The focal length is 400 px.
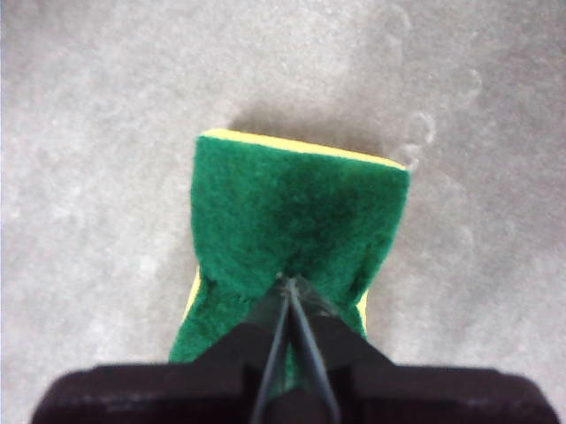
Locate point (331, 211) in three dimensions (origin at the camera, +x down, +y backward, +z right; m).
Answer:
(0.000, -0.133, 0.014)

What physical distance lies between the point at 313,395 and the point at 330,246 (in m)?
0.057

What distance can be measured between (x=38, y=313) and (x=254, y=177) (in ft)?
0.359

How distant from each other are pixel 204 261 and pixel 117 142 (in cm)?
5.9

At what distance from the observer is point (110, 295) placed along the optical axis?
0.528 ft

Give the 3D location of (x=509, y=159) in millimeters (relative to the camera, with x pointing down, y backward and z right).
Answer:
(-20, -152, 83)

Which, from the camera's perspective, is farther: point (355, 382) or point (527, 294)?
point (527, 294)

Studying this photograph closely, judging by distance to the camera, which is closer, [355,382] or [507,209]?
[355,382]

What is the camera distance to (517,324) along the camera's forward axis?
0.519 feet

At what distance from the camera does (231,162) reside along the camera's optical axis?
0.132 m

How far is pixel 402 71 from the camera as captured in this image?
149 mm

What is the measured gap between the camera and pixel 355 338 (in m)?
0.091

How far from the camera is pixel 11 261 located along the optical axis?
0.527 ft

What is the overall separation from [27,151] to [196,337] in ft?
0.322

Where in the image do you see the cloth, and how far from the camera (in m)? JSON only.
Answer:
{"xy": [301, 208], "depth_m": 0.132}

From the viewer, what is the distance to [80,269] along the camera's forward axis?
0.525 ft

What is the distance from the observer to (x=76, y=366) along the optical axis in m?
0.165

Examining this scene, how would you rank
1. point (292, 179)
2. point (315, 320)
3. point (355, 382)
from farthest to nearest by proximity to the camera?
point (292, 179) > point (315, 320) > point (355, 382)
